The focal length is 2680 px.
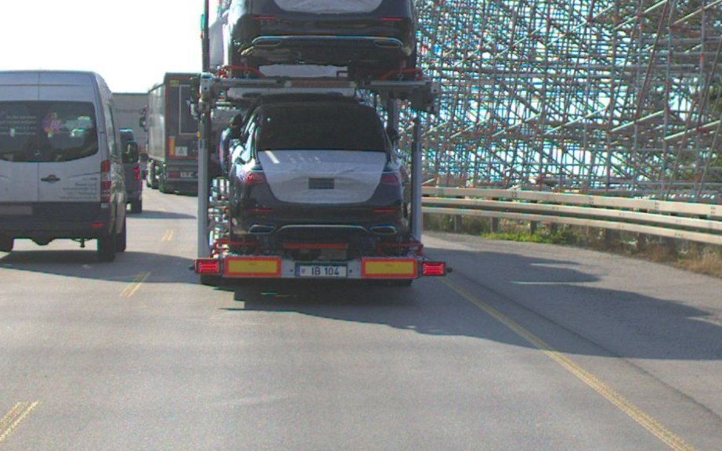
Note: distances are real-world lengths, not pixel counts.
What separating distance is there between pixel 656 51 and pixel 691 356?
112 feet

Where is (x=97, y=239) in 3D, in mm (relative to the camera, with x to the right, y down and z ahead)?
(-3605, 198, 36747)

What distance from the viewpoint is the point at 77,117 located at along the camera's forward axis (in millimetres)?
35613

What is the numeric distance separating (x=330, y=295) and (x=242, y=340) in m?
6.91

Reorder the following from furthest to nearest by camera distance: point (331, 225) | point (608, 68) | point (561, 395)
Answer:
point (608, 68) > point (331, 225) > point (561, 395)

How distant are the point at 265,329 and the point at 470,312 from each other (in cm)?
357

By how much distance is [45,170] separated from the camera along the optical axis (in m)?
35.6

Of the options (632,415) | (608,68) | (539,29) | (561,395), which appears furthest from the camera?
(539,29)

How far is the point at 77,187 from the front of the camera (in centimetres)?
3556

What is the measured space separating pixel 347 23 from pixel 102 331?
4.79 m

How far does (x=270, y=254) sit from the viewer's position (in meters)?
27.3

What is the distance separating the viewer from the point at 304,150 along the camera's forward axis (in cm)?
2668

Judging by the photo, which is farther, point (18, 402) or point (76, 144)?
point (76, 144)

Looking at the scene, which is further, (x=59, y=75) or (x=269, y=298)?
(x=59, y=75)

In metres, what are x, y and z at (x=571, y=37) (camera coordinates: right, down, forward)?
(4.94, -4.39, 62.84)

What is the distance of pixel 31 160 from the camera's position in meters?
35.5

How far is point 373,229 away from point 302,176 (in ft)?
2.88

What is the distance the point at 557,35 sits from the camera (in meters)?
62.7

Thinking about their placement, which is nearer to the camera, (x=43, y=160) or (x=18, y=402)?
(x=18, y=402)

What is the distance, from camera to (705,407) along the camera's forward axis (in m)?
17.1

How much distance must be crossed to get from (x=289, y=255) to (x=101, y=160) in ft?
25.9

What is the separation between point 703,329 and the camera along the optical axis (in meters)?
24.7

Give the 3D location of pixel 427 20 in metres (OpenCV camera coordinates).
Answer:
(0.66, -1.99, 26.31)
